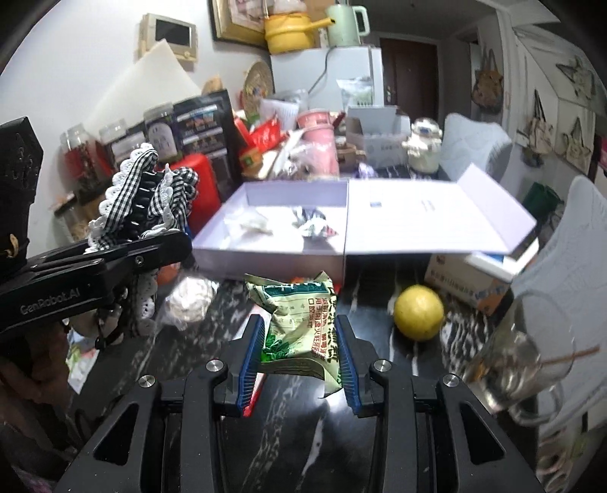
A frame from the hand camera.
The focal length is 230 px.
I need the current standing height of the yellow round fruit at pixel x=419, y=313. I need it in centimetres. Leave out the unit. 5.3
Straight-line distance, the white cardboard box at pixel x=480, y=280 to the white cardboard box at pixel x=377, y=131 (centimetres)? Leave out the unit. 60.4
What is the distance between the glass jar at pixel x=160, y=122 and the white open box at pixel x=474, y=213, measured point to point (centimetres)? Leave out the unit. 53.0
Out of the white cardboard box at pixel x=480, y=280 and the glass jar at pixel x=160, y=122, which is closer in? white cardboard box
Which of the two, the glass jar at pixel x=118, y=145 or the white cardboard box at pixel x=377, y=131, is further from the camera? white cardboard box
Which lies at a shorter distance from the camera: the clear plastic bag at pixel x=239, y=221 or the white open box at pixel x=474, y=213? white open box
